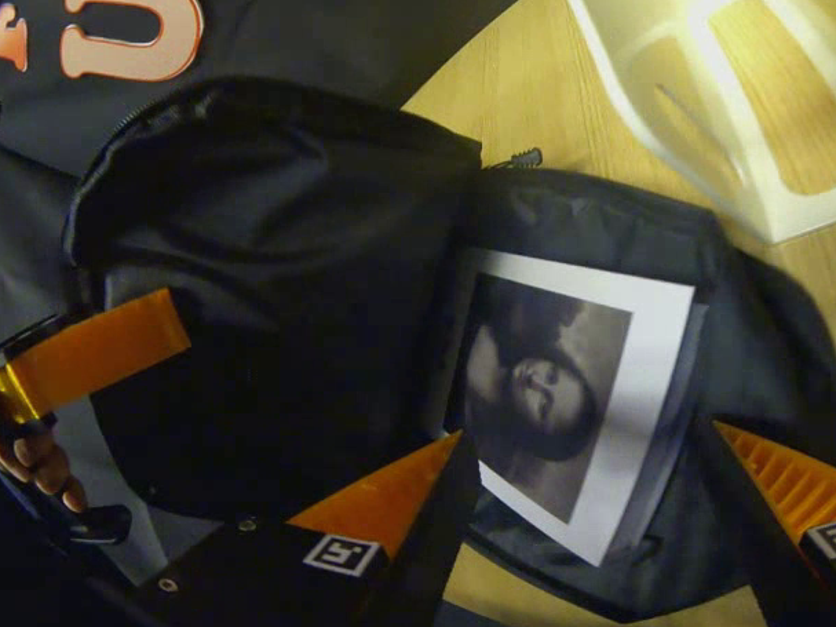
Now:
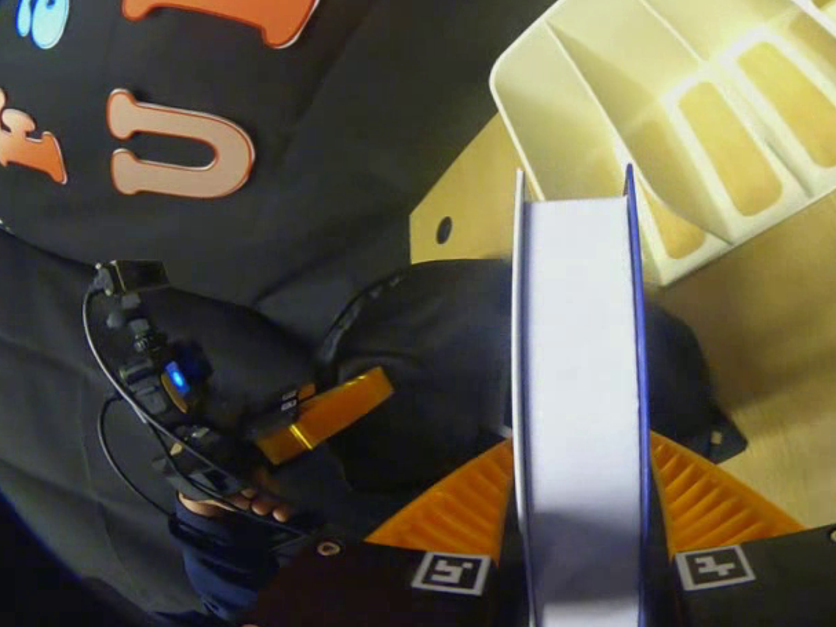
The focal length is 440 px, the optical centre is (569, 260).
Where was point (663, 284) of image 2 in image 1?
[770, 231]
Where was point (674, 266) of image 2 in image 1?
[790, 213]
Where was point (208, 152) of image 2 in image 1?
[155, 23]
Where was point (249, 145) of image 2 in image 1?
[199, 13]
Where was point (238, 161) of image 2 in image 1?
[186, 35]
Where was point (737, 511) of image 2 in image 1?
on the gripper
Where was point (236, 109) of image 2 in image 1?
out of view
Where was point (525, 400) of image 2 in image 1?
moved
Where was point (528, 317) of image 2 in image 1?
moved
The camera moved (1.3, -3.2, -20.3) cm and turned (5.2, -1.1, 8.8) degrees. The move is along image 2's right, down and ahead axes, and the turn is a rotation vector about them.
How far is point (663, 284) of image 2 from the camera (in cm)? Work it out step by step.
Match in image 1: (770, 231)
Lens distortion: too large to triangulate
Estimated depth ~ 40.7 cm
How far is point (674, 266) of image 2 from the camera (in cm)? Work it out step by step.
Match in image 1: (790, 213)
Lens distortion: too large to triangulate
Estimated depth ~ 40.3 cm
